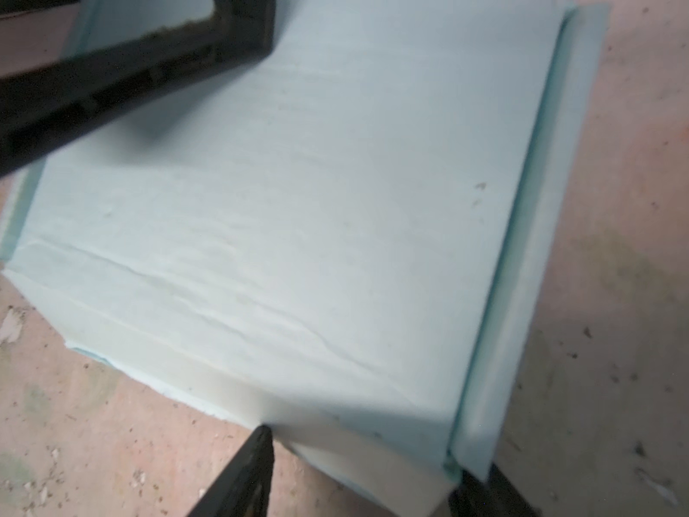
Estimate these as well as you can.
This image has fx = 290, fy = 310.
Question: The spot at pixel 138,425 is how far from the spot at pixel 366,200? Report lengths in centimetres. A rough figure will do. Just the number.
Answer: 13

Question: what is distance between the spot at pixel 94,299 and the spot at pixel 533,107
Report lengths in centimetres. A rough figure will do. Just the number.
Answer: 12

Question: What is the distance between the camera and the spot at pixel 138,425? Report lengths in centimetres. A rough figure will do. Just the number.
Answer: 12

Question: Depth estimate for the spot at pixel 586,239, please. Report lengths in centimetres. A rough figure will do. Just the number.
Answer: 9

Question: In terms of distance from the camera, does the spot at pixel 366,200 exceed the spot at pixel 86,496? True or false?
Answer: false

